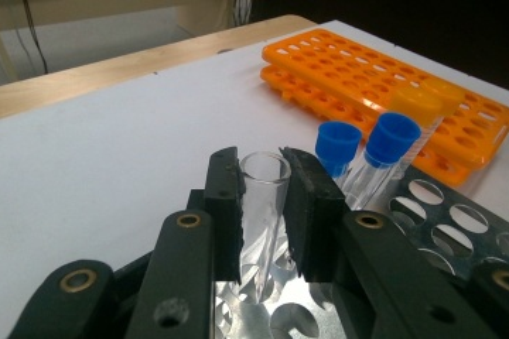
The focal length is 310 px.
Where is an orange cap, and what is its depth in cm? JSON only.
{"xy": [413, 102], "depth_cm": 13.5}
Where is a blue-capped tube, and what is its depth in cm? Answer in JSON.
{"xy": [396, 130], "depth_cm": 12.1}
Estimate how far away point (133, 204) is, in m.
0.24
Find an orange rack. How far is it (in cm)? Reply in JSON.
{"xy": [331, 75], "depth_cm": 32.6}
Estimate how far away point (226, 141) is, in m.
0.30
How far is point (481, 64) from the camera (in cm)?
89.2
